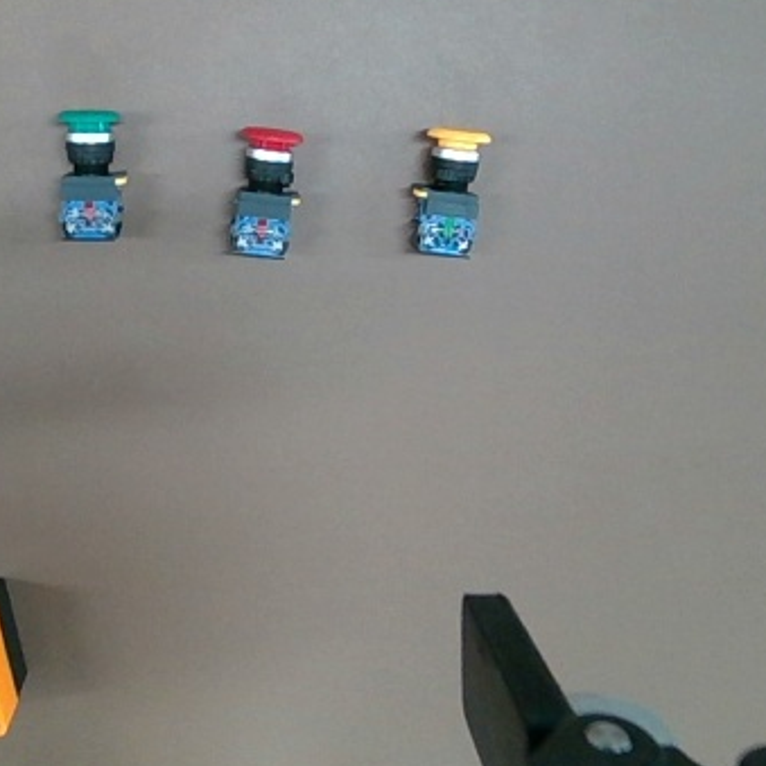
Distance from the end of the fingers to the button at [89, 175], please. (in millimetres)
397 millimetres

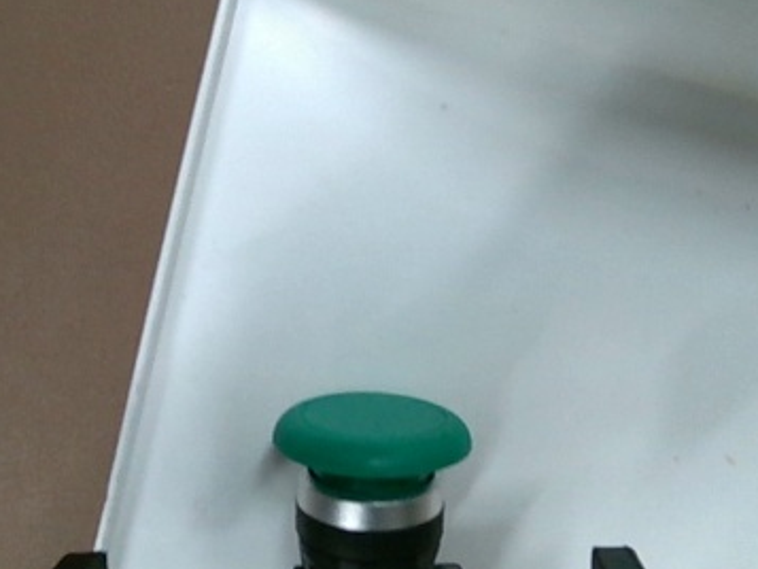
Distance from the end of the fingers to the open white drawer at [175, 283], please. (in millimetres)
70 millimetres

